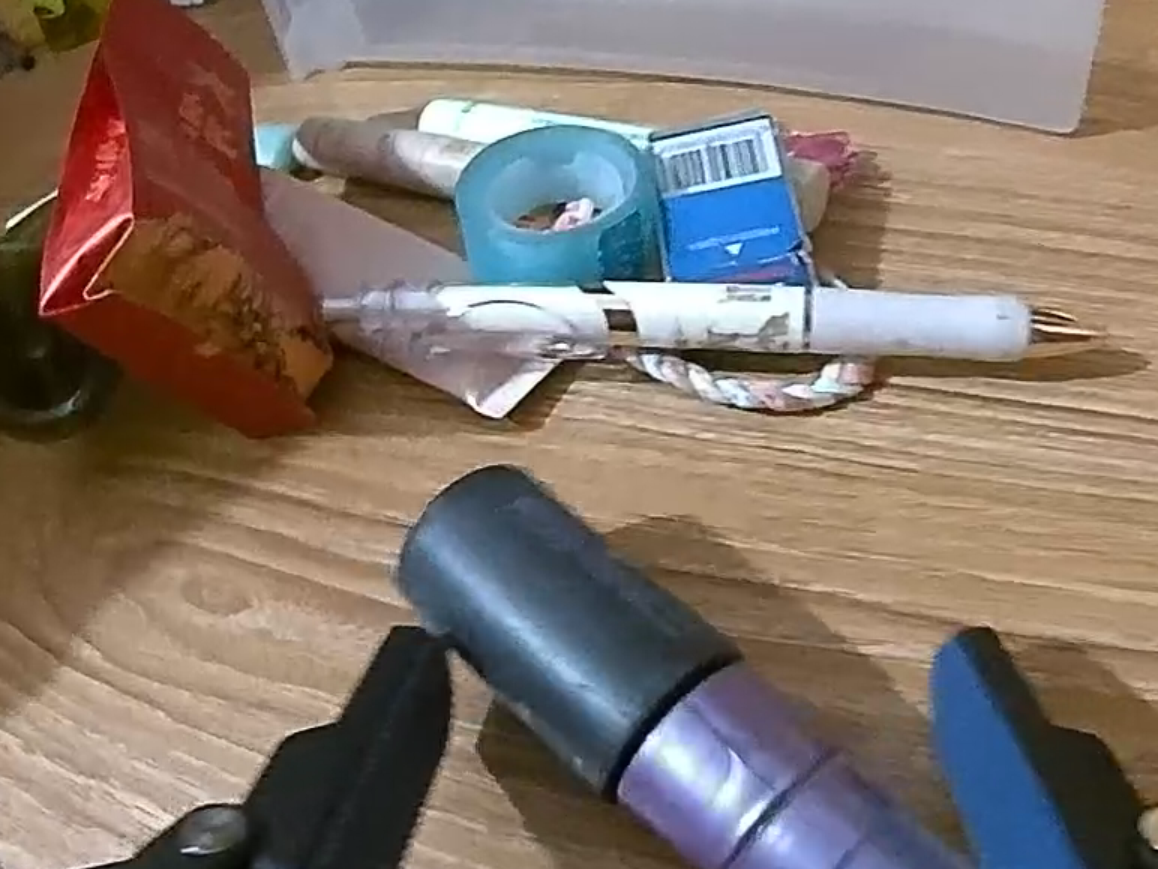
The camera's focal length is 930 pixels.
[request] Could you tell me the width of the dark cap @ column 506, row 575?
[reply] 2.3 centimetres.
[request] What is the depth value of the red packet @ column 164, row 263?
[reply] 13.5 centimetres.
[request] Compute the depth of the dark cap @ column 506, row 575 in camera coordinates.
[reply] 11.2 centimetres.
